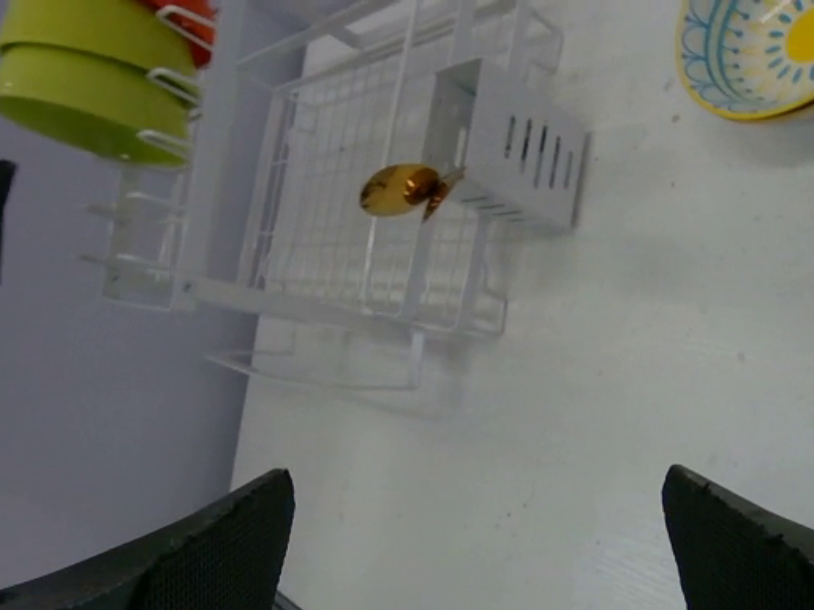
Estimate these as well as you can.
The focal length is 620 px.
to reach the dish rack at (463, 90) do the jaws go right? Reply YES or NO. NO.
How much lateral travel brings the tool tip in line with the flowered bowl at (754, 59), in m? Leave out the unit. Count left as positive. -0.162
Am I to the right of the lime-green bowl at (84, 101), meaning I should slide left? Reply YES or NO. YES.
